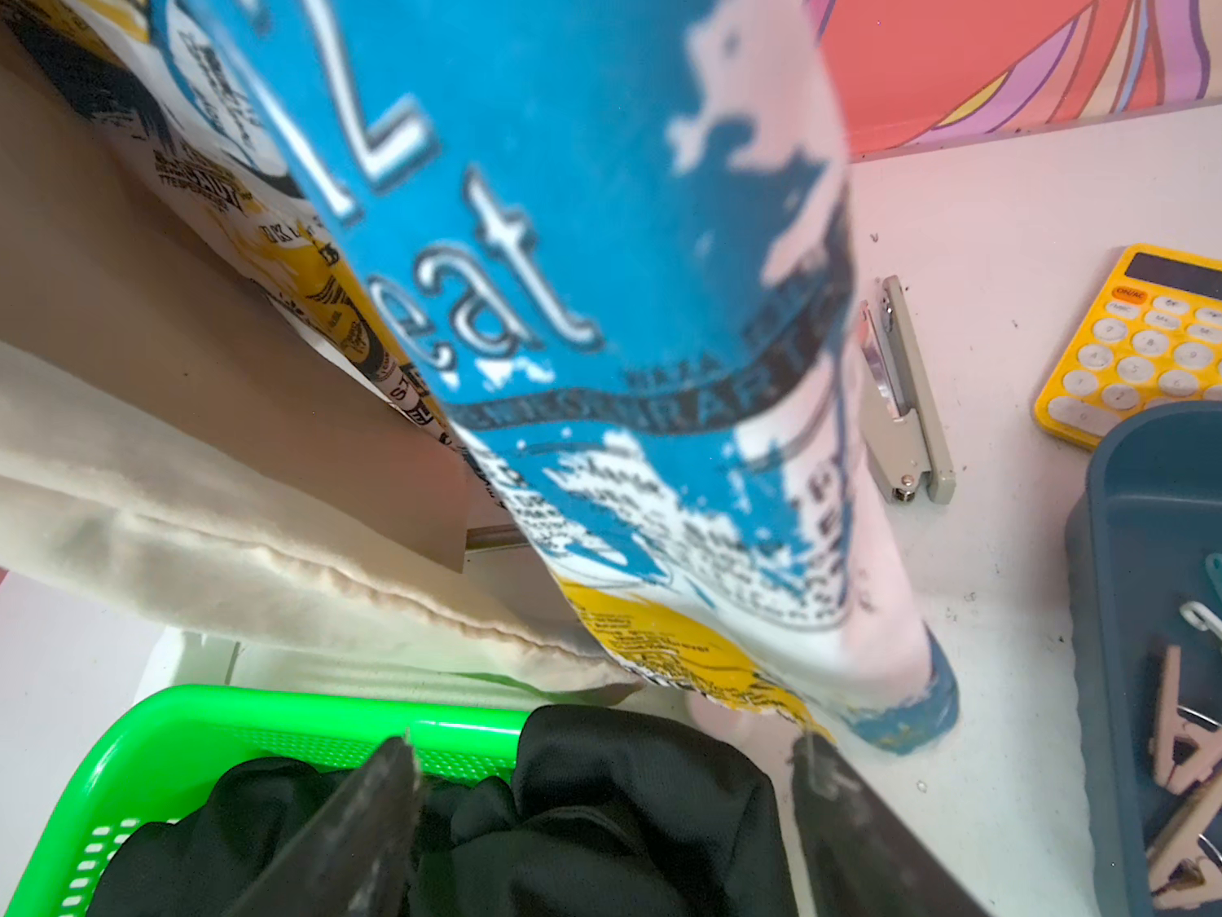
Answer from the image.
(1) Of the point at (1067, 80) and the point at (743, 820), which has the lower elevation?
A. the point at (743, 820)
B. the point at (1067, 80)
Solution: B. the point at (1067, 80)
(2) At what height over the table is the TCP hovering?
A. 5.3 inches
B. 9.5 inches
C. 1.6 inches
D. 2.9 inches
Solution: B. 9.5 inches
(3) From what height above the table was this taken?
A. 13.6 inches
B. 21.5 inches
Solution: A. 13.6 inches
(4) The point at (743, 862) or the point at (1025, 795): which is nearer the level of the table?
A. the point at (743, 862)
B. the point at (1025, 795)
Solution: B. the point at (1025, 795)
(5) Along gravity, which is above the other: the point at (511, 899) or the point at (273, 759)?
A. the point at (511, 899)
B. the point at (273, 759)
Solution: A. the point at (511, 899)
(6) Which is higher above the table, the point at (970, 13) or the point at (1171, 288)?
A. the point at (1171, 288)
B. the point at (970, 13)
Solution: B. the point at (970, 13)
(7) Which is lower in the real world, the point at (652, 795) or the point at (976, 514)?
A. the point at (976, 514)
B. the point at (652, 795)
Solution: A. the point at (976, 514)
